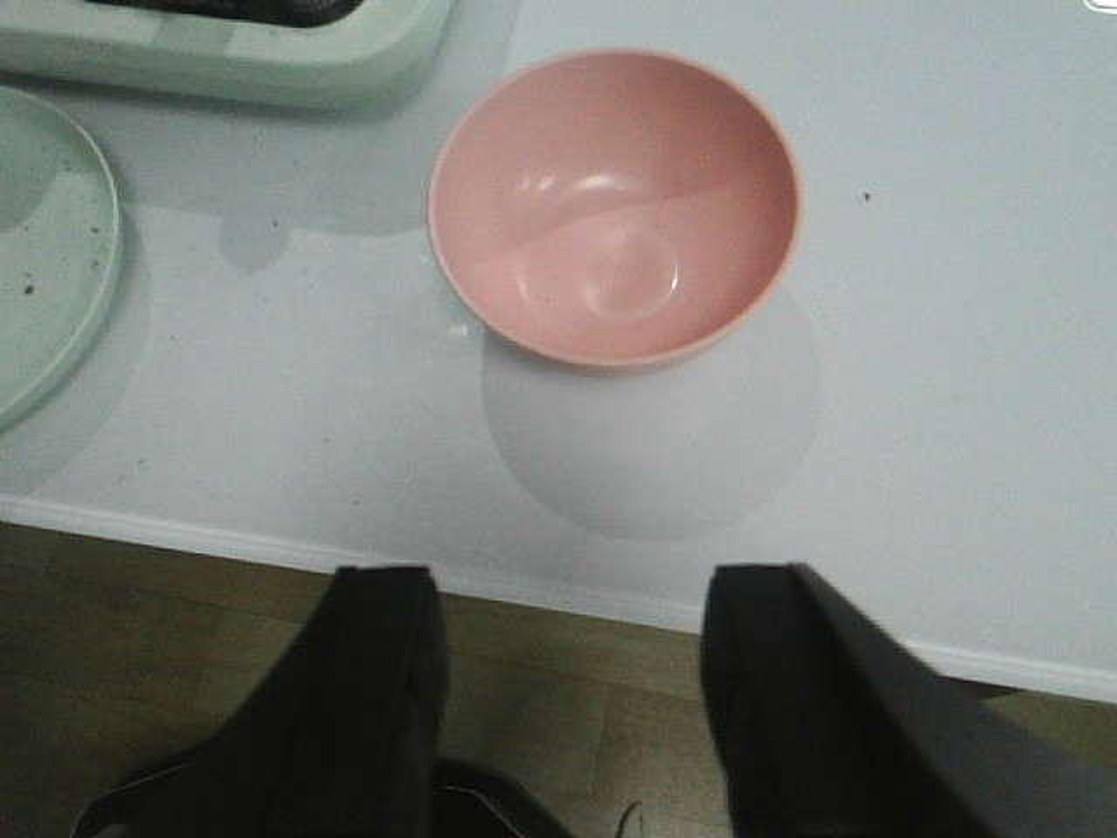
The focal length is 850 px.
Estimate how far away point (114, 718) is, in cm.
104.7
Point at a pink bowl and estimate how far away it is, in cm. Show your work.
Location: (615, 201)
Edges: (504, 82), (722, 330)
Size in pixels = sqrt((722 - 504)^2 + (330 - 82)^2) = 330 px
True size: about 12.9 cm
Depth = focal length * true size / size in pixels = 850 * 12.9 / 330 = 33.2 cm
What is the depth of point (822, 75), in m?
0.39
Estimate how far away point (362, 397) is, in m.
0.34
